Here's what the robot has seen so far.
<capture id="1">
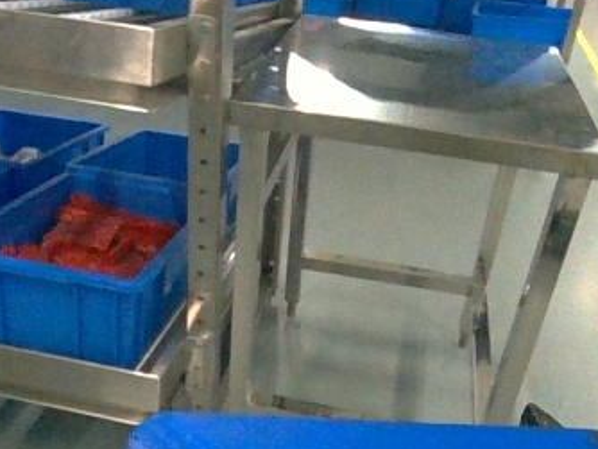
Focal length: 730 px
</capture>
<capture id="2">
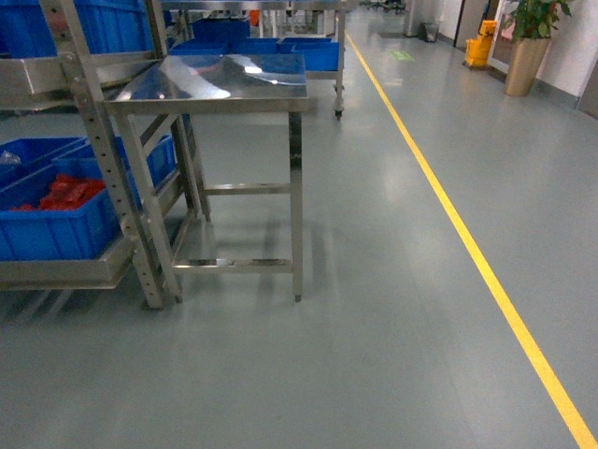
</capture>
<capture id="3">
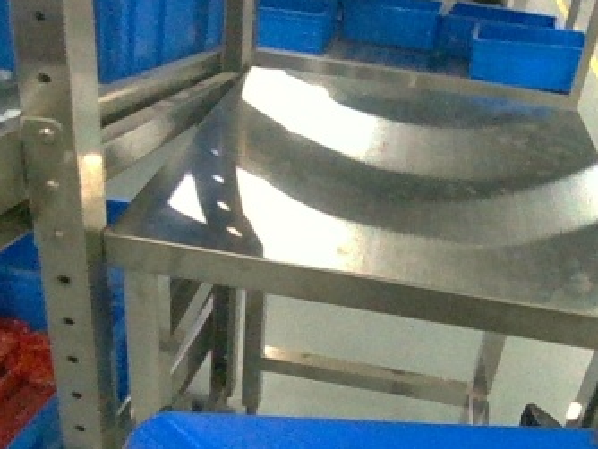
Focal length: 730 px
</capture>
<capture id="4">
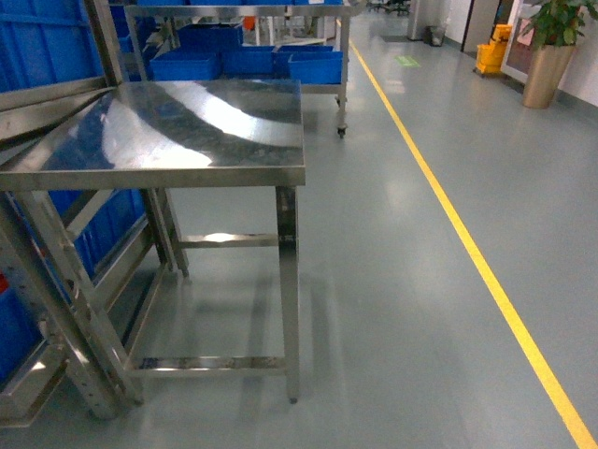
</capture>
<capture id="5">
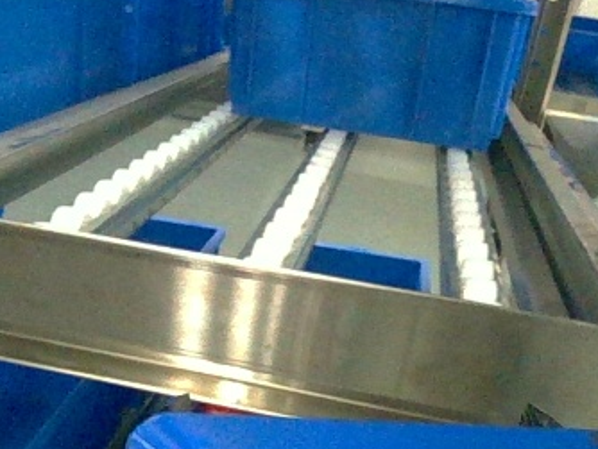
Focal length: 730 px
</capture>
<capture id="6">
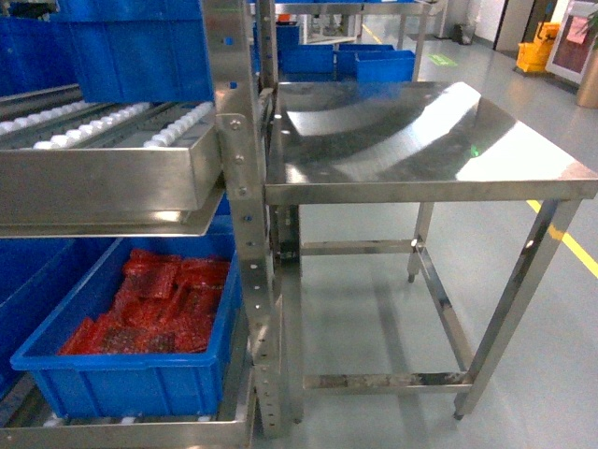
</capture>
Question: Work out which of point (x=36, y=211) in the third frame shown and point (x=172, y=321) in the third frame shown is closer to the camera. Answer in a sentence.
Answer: That's point (x=36, y=211) in the third frame shown.

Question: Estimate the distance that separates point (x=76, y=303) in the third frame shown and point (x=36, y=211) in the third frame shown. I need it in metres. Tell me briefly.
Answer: Around 0.10 metres, point to point.

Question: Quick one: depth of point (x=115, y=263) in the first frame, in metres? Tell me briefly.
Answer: Roughly 1.38 metres.

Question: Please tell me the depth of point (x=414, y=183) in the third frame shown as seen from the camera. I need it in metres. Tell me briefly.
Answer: Approximately 0.89 metres.

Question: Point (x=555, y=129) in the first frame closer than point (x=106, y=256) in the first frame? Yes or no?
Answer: yes

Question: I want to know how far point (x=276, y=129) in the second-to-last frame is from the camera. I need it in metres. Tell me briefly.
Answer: Looks like 0.92 metres.

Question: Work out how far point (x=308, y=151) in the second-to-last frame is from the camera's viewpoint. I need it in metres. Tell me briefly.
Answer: 0.90 metres from the camera.

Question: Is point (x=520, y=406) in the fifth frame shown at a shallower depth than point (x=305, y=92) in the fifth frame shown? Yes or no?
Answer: yes

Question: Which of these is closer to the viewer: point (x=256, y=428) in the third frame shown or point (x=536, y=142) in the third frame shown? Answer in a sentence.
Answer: I'd say point (x=256, y=428) in the third frame shown.

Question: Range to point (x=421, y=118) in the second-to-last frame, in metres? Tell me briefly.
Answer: Close to 0.86 metres.

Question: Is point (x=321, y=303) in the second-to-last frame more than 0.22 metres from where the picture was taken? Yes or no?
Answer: yes

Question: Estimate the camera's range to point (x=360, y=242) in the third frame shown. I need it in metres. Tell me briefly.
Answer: Estimated at 0.74 metres.

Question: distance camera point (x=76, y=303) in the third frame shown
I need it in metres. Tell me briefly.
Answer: Around 0.71 metres.

